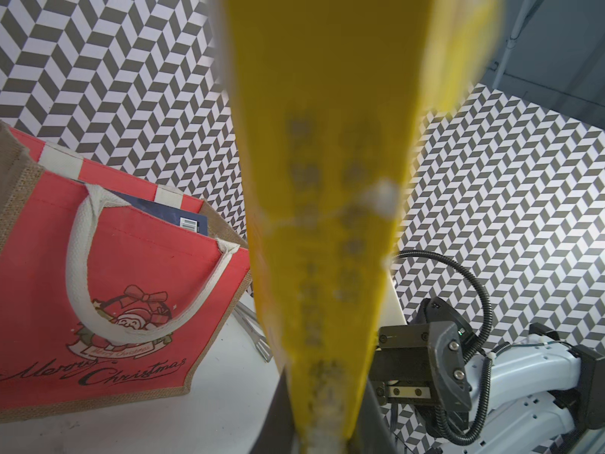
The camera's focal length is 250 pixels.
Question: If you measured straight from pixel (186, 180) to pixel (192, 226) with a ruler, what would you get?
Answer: 12.7 in

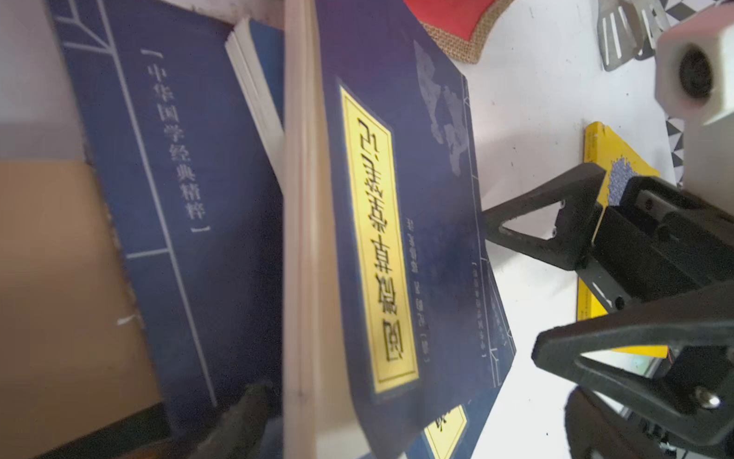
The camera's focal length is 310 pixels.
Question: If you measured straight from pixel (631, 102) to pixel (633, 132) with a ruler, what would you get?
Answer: 1.6 in

